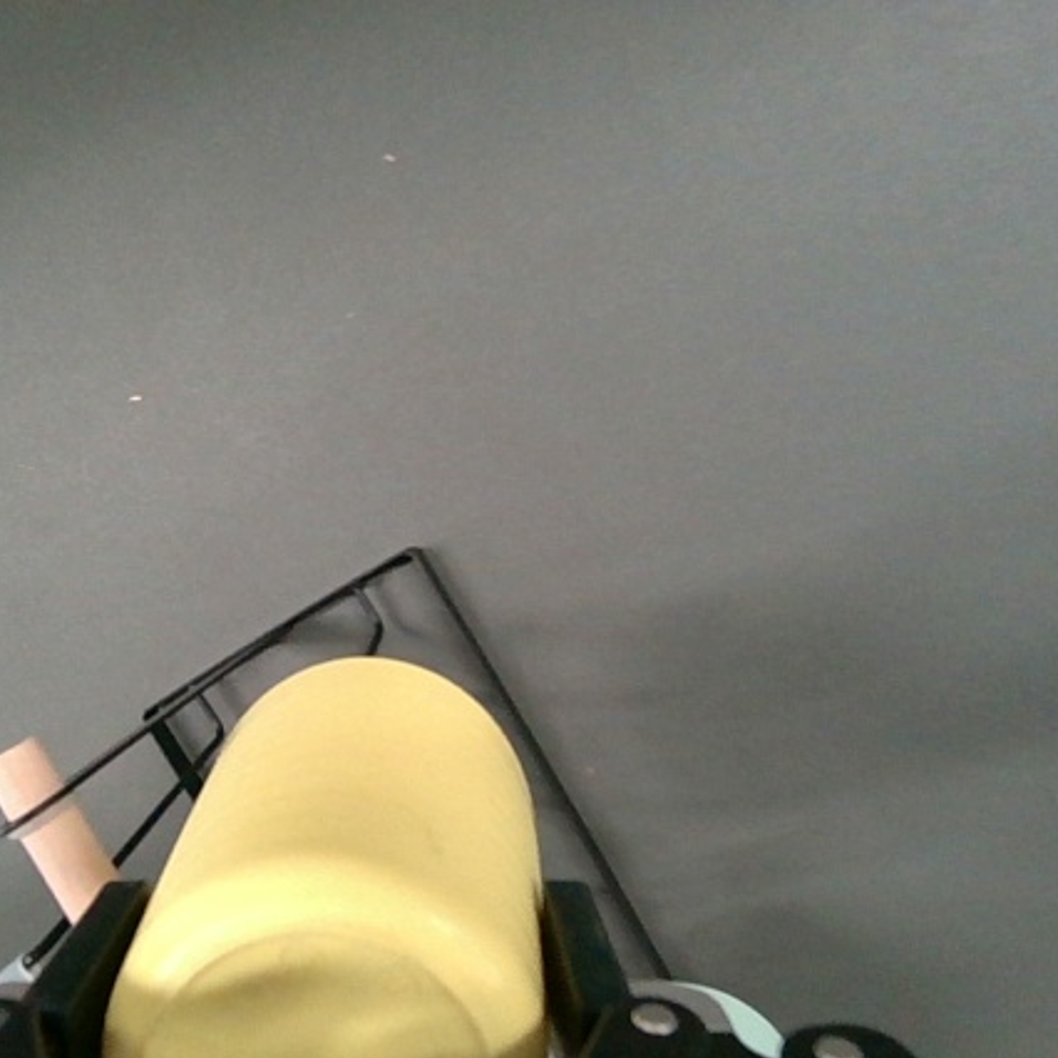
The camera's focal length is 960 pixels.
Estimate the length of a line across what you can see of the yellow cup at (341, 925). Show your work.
Real span ~ 5.5 cm
Endpoints: (140, 925), (537, 925)
Span in the image = 537 - 140 = 397 px
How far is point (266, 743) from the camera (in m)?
0.17
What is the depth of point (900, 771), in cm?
34.2
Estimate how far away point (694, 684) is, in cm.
35.1
